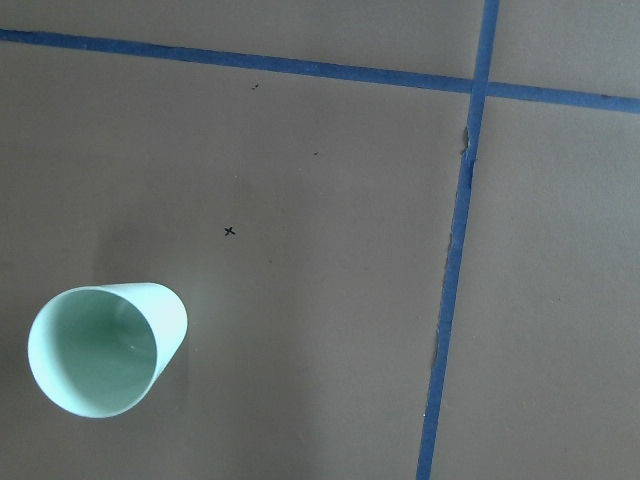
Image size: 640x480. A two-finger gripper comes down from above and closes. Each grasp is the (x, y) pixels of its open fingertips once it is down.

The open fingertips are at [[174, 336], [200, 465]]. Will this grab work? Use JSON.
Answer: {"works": false, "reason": "finger_hits_object"}

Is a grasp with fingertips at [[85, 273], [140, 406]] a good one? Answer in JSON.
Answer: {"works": true}

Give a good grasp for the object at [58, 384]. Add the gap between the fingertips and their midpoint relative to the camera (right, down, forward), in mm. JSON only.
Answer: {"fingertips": [[78, 276], [151, 402]], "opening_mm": 90, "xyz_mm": [-128, 63, 286]}

